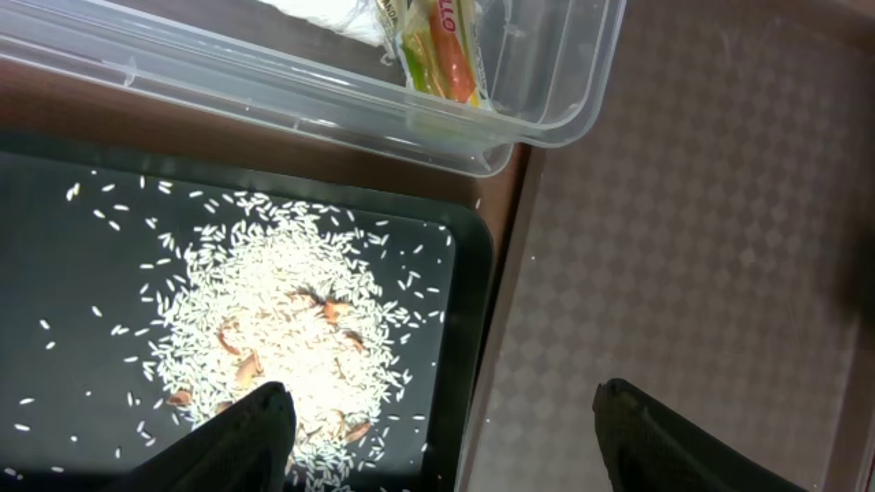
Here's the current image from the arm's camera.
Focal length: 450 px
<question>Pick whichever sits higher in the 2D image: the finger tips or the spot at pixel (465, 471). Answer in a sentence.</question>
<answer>In the 2D image, the finger tips appear higher than the spot at pixel (465, 471).</answer>
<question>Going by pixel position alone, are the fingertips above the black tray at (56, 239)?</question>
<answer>No.</answer>
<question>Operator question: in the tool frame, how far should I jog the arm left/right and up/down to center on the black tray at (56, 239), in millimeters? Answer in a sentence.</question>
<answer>Move the gripper 191 millimeters left and 21 millimeters down.</answer>
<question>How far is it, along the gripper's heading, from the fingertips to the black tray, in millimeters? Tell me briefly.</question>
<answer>127 millimeters forward.</answer>
